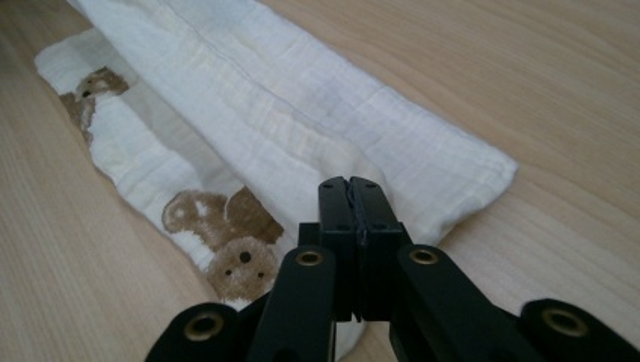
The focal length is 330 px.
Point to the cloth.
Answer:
(287,113)

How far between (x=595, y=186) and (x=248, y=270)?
0.16m

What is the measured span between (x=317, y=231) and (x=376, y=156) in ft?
0.29

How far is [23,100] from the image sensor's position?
0.22m

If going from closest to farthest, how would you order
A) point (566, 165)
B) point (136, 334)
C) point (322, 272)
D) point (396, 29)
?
1. point (322, 272)
2. point (136, 334)
3. point (566, 165)
4. point (396, 29)

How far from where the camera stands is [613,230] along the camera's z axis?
0.14 metres

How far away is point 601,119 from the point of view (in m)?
0.17

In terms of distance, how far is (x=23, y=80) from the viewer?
0.746ft

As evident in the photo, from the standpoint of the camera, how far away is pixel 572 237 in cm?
14.0

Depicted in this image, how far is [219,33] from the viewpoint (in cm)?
21.7

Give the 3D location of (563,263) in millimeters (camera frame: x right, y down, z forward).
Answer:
(101, 34, 135)

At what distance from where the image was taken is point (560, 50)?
0.641ft

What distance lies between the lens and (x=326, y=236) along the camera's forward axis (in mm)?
77

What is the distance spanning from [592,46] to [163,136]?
0.850ft

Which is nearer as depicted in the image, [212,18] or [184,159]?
[184,159]

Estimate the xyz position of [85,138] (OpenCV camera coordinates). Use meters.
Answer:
(-0.140, -0.026, 0.195)

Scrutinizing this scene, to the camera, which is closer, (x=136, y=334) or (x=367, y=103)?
(x=136, y=334)

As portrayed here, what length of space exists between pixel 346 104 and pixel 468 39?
0.314ft
